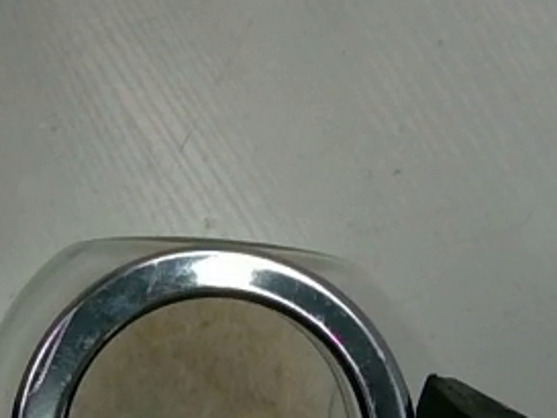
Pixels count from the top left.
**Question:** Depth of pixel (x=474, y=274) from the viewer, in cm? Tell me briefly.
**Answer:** Pixel (x=474, y=274) is at a depth of 25 centimeters.

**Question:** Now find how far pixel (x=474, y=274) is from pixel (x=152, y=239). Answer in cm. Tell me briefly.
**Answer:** The distance separating pixel (x=152, y=239) and pixel (x=474, y=274) is roughly 10 centimeters.

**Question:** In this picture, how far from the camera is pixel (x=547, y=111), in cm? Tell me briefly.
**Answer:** Pixel (x=547, y=111) sits 27 centimeters from the camera.

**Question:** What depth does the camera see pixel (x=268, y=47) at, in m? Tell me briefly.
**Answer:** In this image, the depth of pixel (x=268, y=47) is roughly 0.26 meters.

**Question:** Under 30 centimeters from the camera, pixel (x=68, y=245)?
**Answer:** yes

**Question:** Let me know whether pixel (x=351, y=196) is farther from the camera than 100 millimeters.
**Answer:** yes

